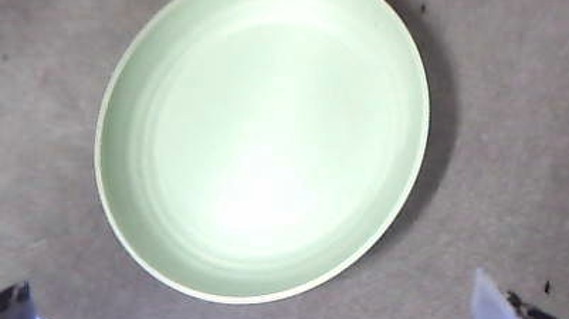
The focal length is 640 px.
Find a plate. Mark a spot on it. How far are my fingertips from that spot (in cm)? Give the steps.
Where the fingertips would meet: at (260, 300), depth: about 13.4 cm
Plate: at (260, 136), depth: about 37.8 cm
Forward = object depth - fingertip depth = 37.8 - 13.4 = 24.4 cm
Right of the fingertips: about 0.0 cm
Down from the fingertips: about -5.0 cm
Distance = sqrt(forward^2 + right^2 + down^2) = sqrt(24.4^2 + 0.0^2 + (-5.0)^2) = 24.9 cm
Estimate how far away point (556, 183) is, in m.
0.314
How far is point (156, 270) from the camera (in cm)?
35.7
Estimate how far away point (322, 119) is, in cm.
36.6
